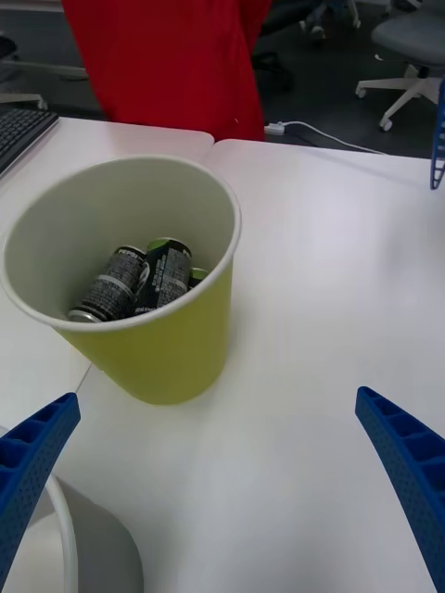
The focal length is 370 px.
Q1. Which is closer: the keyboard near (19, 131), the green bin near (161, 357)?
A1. green bin

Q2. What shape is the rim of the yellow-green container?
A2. Round

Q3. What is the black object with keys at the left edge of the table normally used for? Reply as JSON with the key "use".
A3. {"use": "typing on a computer"}

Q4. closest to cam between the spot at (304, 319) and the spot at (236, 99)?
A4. spot at (304, 319)

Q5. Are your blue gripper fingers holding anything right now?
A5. No, there is nothing held between the blue fingers.

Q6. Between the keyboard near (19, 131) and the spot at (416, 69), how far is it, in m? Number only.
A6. 2.404

